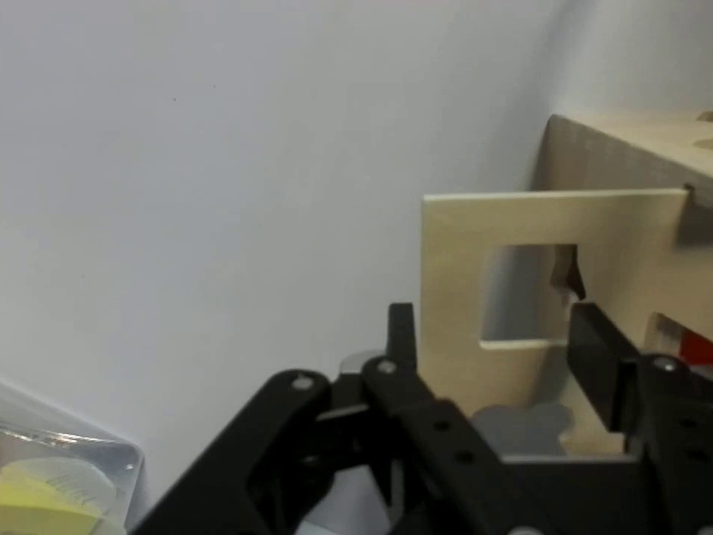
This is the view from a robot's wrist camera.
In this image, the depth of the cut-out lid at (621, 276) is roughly 160 millimetres.
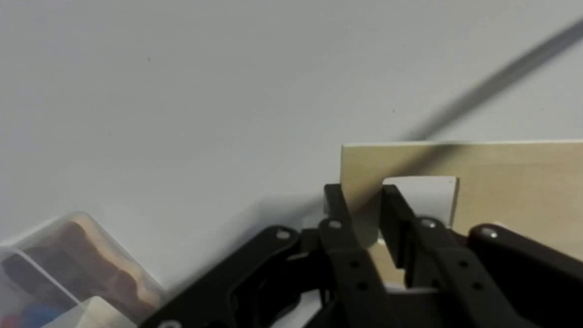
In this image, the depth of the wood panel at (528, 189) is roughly 165 millimetres.
